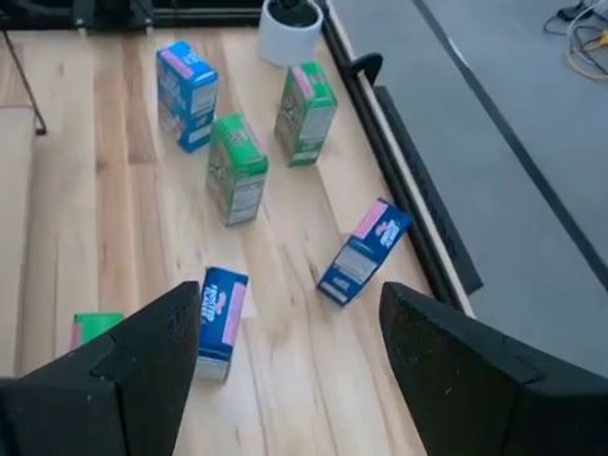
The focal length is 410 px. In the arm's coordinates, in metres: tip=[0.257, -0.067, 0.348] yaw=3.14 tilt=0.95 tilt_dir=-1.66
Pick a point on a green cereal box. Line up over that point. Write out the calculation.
Green cereal box: at (307, 109)
Going straight down, the gripper lands at: (220, 447)
Error right in the image: about 0.080 m
Error up in the image: about 0.355 m
Image right, in the arm's axes = (cos(yaw), sin(yaw)) = (cos(3.14), sin(3.14)) = (-1.000, 0.002)
Image up, in the arm's axes = (-sin(yaw), cos(yaw)) = (-0.002, -1.000)
Move = error right * image right + error up * image up = 0.080 * (-1.000, 0.002) + 0.355 * (-0.002, -1.000) = (-0.081, -0.355) m
Goal = tip + move = (0.257, -0.067) + (-0.081, -0.355) = (0.176, -0.422) m
Distance to move = sqrt((-0.081)^2 + (-0.355)^2) = 0.364 m
Already lined up (within 0.02 m)? 0.364 >= 0.02, so no
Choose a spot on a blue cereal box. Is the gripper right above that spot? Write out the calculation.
Blue cereal box: at (186, 75)
Going straight down, the gripper lands at: (220, 447)
Error right in the image: about -0.067 m
Error up in the image: about 0.376 m
Image right, in the arm's axes = (cos(yaw), sin(yaw)) = (cos(3.14), sin(3.14)) = (-1.000, 0.002)
Image up, in the arm's axes = (-sin(yaw), cos(yaw)) = (-0.002, -1.000)
Move = error right * image right + error up * image up = -0.067 * (-1.000, 0.002) + 0.376 * (-0.002, -1.000) = (0.066, -0.376) m
Goal = tip + move = (0.257, -0.067) + (0.066, -0.376) = (0.323, -0.443) m
Distance to move = sqrt(0.066^2 + (-0.376)^2) = 0.382 m
Lined up (within 0.02 m)? 0.382 >= 0.02, so no
